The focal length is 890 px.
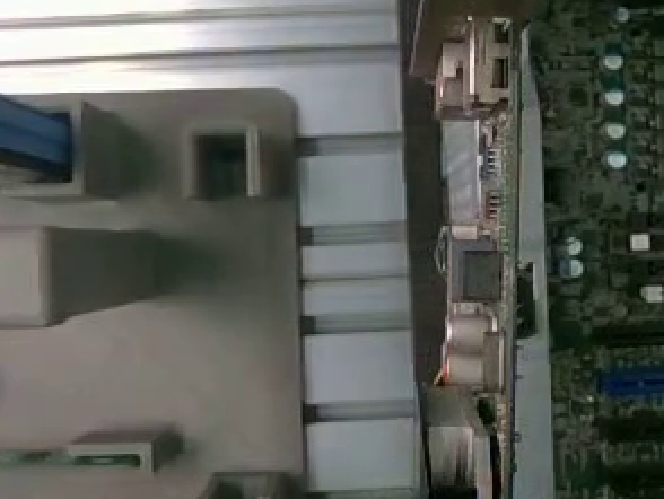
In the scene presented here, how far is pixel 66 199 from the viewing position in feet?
1.242

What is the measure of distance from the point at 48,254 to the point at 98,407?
159mm

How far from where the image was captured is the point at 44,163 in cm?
34.5

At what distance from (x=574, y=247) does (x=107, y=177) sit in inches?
7.90

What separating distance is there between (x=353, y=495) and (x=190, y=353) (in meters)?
0.097

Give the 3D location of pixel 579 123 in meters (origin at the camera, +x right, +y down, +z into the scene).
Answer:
(0.106, -0.054, 0.373)

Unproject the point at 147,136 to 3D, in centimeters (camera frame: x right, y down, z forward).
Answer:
(-8.0, -5.0, 40.2)

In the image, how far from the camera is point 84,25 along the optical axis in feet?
1.343

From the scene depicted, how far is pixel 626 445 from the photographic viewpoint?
374 millimetres

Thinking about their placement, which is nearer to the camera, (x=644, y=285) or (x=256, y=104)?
(x=644, y=285)

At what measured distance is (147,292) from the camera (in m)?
0.391

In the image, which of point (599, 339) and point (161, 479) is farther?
point (161, 479)

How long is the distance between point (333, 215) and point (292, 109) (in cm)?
5.0

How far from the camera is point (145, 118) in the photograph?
0.402 metres

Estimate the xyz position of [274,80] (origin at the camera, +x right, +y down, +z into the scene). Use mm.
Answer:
(-25, -75, 403)

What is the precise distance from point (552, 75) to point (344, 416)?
17.6 cm

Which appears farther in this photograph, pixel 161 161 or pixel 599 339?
pixel 161 161

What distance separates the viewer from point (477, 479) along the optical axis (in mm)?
139

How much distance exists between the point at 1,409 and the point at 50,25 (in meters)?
0.172

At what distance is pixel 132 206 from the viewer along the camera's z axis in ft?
1.320

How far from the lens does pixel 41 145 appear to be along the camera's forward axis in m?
0.342
